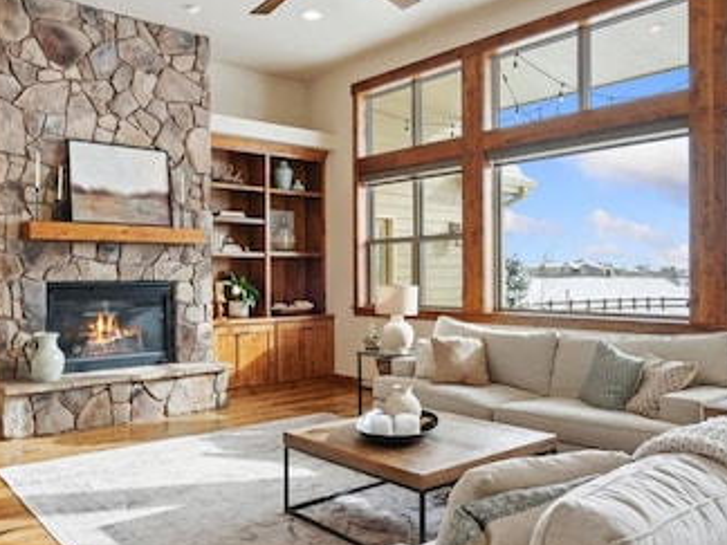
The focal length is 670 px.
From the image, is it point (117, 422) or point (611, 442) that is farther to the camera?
point (117, 422)

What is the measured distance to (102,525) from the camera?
3.25 metres

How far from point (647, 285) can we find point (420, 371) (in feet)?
6.20

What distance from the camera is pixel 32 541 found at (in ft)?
10.1

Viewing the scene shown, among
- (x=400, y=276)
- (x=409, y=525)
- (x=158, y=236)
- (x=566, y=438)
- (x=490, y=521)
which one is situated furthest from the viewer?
(x=400, y=276)

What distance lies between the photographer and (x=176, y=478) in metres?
3.98

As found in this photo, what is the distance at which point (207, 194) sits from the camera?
6454 millimetres

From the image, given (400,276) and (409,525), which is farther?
(400,276)

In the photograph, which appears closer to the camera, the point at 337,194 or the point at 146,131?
the point at 146,131

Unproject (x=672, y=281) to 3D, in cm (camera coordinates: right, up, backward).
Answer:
(230, -7, -505)

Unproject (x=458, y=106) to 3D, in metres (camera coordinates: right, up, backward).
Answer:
(0.91, 1.60, -6.50)

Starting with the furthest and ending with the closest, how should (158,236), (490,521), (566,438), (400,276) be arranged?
1. (400,276)
2. (158,236)
3. (566,438)
4. (490,521)

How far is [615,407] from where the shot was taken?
4018mm

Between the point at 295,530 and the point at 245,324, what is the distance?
4.00m

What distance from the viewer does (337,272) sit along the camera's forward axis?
769 cm

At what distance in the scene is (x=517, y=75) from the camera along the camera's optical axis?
19.7 feet

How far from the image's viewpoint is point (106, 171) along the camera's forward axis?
5836 mm

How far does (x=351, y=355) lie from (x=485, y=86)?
3.21 metres

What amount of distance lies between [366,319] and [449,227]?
140 centimetres

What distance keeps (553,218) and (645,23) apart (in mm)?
1657

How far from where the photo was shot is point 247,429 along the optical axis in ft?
17.1

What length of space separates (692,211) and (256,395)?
421cm

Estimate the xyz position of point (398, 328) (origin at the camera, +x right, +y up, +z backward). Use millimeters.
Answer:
(296, -489, -5807)
